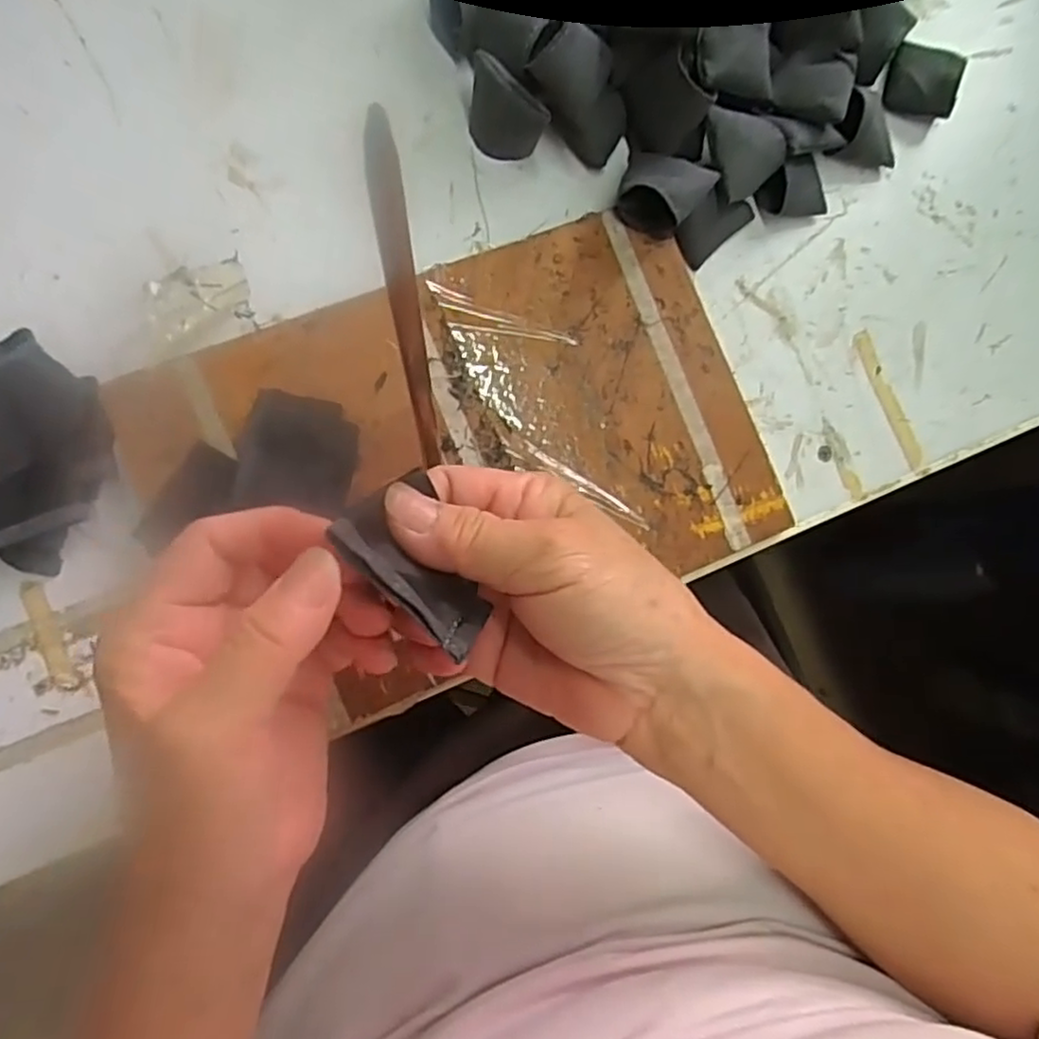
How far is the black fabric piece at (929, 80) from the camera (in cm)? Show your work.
Endpoints: (886, 73), (957, 91)
Real size ~ 3.8 cm
Apparent size = sqrt((957 - 886)**2 + (91 - 73)**2) = 73 px
Focal length ~ 690 px
Depth = focal length * real size / apparent size = 690 * 3.8 / 73 = 35.9 cm
